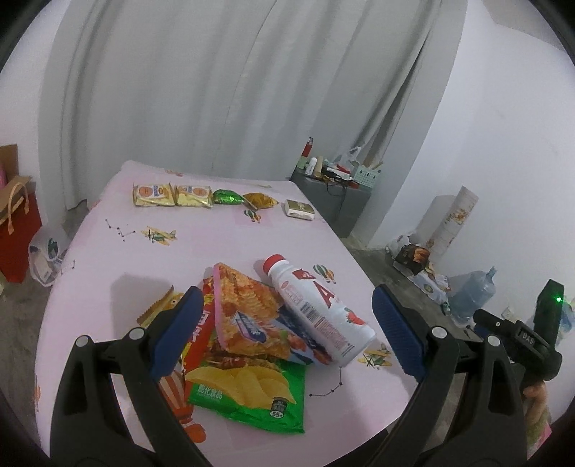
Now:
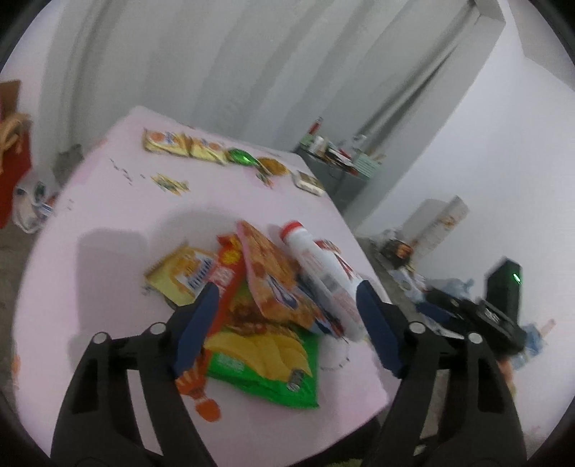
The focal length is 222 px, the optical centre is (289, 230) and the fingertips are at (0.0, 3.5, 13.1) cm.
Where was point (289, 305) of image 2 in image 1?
[257, 339]
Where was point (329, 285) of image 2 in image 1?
[308, 314]
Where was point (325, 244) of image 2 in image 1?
[304, 274]
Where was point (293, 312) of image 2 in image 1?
[263, 345]
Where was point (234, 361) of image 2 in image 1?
[213, 391]
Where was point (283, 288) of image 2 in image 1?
[253, 324]
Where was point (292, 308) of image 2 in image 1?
[261, 342]
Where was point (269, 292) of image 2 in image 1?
[236, 329]
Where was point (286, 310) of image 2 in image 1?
[254, 345]
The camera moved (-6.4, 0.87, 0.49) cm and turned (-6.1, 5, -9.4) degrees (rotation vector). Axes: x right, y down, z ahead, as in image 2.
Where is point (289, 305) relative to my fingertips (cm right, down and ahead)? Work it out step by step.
In image 1: (257, 339)
Lens distortion: too large to triangulate
Estimated depth: about 19.7 cm
Right of the camera: about 0.1 cm
Down from the camera: about 7.0 cm
Offset = (right, down, depth) - fingertips = (0.1, 7.0, 19.7) - (0.0, 3.5, 13.1) = (0.1, 3.5, 6.6) cm
Would closing now pinch that exact spot? no
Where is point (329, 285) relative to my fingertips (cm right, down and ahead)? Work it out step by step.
In image 1: (308, 314)
Lens distortion: small
Corrected for the turn = (308, 314) rotated by (6.1, -5, 9.4) degrees = (277, 288)
Shift in x = 277 - 329 = -52 px
Pixels from centre = 277 - 289 = -12 px
Depth = (focal length * move right - pixels from centre * move ahead) / shift = (222 * (-6.4) - (-12) * 0.49) / (-52) = (-1420.8 - (-5.88)) / (-52) = -1414.92 / (-52) = 27.2 cm
Right of the camera: about 5.1 cm
Down from the camera: about 6.9 cm
Offset = (right, down, depth) - fingertips = (5.1, 6.9, 27.2) - (0.0, 3.5, 13.1) = (5.1, 3.4, 14.1) cm
Would closing now pinch that exact spot? no
